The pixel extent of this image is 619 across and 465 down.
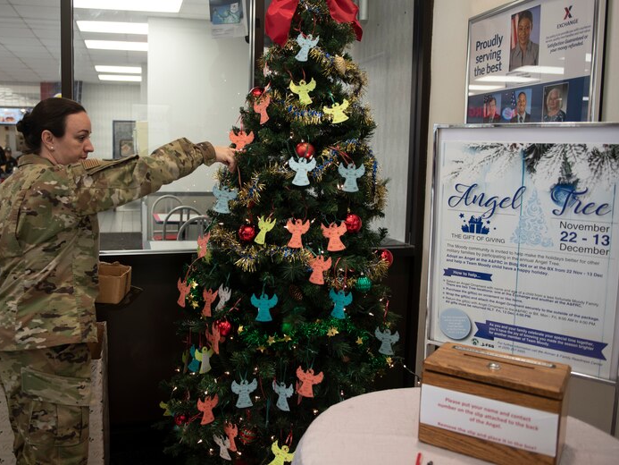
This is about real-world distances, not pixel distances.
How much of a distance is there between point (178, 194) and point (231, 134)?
1.04 m

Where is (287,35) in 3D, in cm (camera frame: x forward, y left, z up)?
(218, 8, 74)

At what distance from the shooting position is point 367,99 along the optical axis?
3376 mm

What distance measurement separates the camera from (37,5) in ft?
10.8

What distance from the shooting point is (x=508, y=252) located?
1887 mm

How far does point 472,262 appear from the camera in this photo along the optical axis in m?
1.97

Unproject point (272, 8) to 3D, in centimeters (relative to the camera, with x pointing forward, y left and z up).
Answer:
(217, 14, 84)

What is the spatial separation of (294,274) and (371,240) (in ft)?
1.19

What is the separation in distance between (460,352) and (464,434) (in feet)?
0.58

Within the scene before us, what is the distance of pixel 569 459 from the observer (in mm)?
1191

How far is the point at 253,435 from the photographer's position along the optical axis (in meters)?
2.26

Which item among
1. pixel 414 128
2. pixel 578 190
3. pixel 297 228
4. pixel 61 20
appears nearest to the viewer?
pixel 578 190

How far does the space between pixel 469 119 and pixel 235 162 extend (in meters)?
1.24

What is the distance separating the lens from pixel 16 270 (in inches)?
71.8

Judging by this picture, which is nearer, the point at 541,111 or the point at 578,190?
the point at 578,190

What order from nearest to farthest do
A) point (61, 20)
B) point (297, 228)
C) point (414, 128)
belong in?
1. point (297, 228)
2. point (61, 20)
3. point (414, 128)

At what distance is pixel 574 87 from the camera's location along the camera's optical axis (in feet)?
7.06

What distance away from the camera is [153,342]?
2.91 metres

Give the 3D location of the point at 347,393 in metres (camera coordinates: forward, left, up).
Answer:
(2.30, -0.15, -0.64)

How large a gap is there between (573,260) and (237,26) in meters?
2.11

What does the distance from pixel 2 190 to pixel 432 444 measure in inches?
58.6

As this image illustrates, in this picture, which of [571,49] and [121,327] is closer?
[571,49]

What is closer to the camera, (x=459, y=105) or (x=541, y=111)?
(x=541, y=111)
